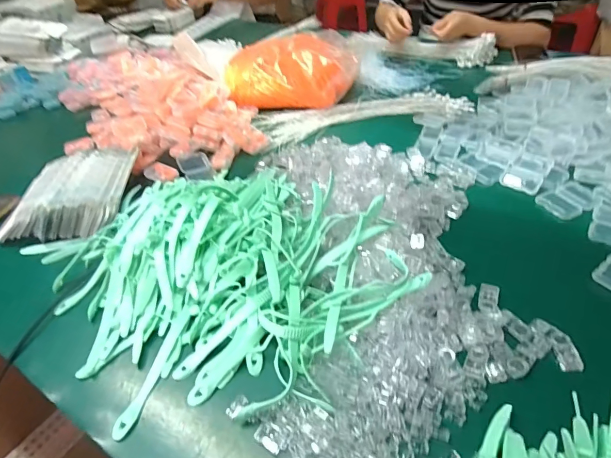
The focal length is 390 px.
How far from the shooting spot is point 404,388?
1.264 feet

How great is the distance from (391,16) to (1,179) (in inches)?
44.22

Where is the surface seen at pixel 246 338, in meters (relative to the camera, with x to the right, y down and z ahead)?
(-0.065, 0.121, 0.435)

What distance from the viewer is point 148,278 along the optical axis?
0.481m

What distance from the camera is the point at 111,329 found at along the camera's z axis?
1.549ft

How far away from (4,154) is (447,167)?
1.102 meters

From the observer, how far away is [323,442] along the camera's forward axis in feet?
1.177

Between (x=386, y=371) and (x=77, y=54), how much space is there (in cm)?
118.1

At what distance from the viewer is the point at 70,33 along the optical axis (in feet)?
3.744

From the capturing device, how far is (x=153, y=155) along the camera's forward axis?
741 mm

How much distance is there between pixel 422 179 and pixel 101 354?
0.513 meters

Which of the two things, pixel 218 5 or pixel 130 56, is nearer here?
pixel 130 56

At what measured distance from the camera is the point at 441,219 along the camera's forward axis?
0.568 meters

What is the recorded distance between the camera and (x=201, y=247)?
48.1 centimetres

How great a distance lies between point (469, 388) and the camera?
38.8 centimetres

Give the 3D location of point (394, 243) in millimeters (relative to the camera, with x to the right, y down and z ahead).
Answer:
(110, 18, 493)

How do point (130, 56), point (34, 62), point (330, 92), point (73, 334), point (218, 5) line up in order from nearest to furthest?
point (73, 334)
point (330, 92)
point (130, 56)
point (34, 62)
point (218, 5)

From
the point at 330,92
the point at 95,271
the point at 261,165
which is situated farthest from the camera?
the point at 330,92

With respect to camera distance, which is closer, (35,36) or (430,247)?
(430,247)

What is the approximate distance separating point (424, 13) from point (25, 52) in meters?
1.191

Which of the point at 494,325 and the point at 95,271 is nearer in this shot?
the point at 494,325

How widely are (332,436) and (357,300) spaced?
149 mm

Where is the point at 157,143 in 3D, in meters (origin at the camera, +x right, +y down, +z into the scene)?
(-0.282, -0.163, 0.746)
